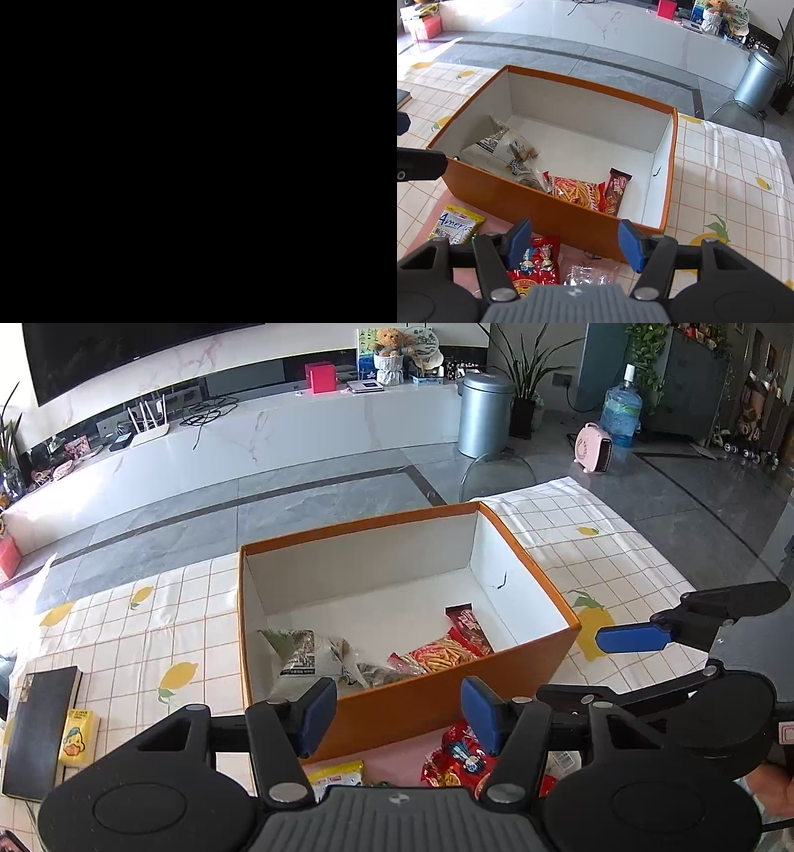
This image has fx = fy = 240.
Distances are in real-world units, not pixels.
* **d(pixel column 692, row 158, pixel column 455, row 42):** 194 centimetres
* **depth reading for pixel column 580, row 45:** 159 centimetres
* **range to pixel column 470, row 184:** 27 centimetres
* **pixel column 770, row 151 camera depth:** 52 centimetres
